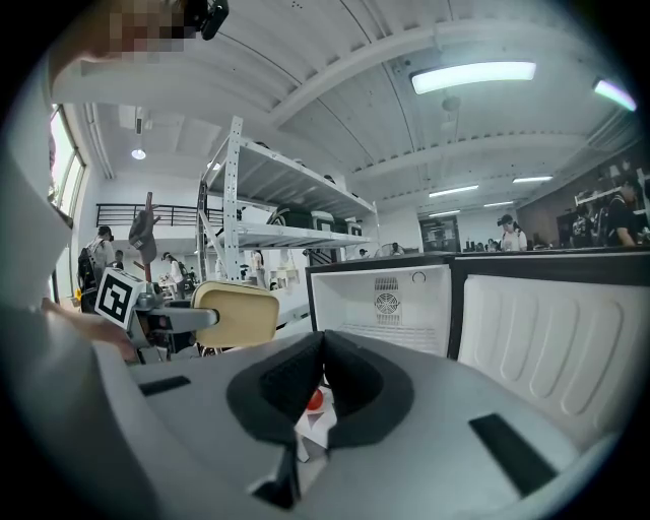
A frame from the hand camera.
Query: If I'm looking through this camera, how far away is the surface at (429, 219)?
A) 4.5 m B) 1.8 m C) 7.2 m D) 2.8 m
Result: A) 4.5 m
Query: If I'm looking through this camera, how far away is the surface at (463, 217)?
A) 3.9 m B) 7.0 m C) 2.2 m
Result: A) 3.9 m
Query: If I'm looking through this camera, how far away is the surface at (354, 256)?
A) 1.2 m B) 4.9 m C) 0.6 m D) 2.4 m
Result: D) 2.4 m
Query: If I'm looking through this camera, how far away is the surface at (426, 129)?
A) 0.4 m B) 1.6 m C) 0.8 m
Result: B) 1.6 m
Query: If I'm looking through this camera, how far away is the surface at (235, 329)?
A) 0.1 m B) 0.2 m
Result: B) 0.2 m
